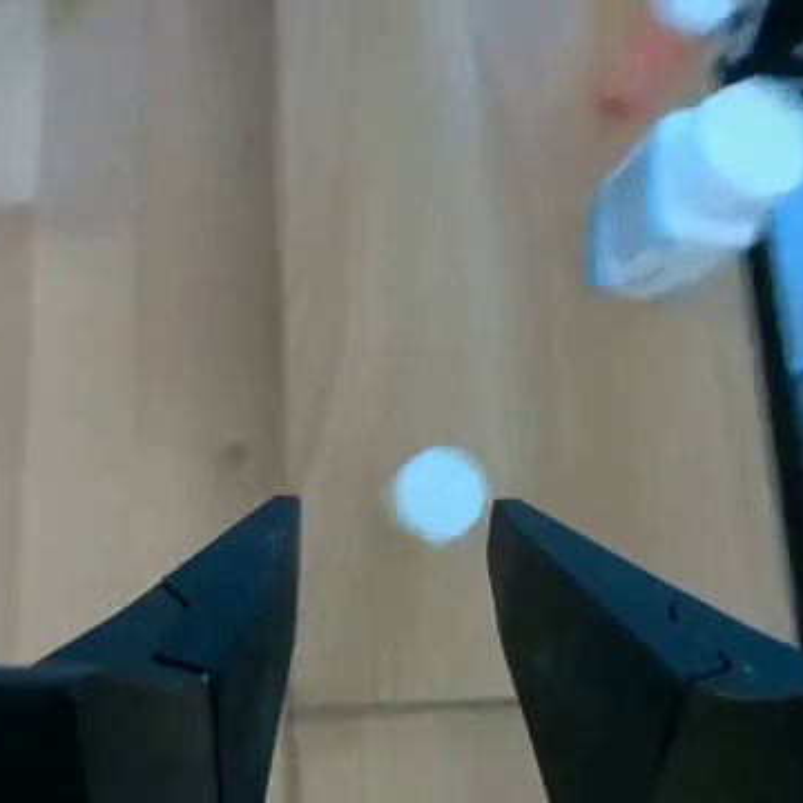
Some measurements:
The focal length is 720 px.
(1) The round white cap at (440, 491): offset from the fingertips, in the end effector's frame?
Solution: 2.4 cm right, 4.7 cm down and 10.8 cm forward
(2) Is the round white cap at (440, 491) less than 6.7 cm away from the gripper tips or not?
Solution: no
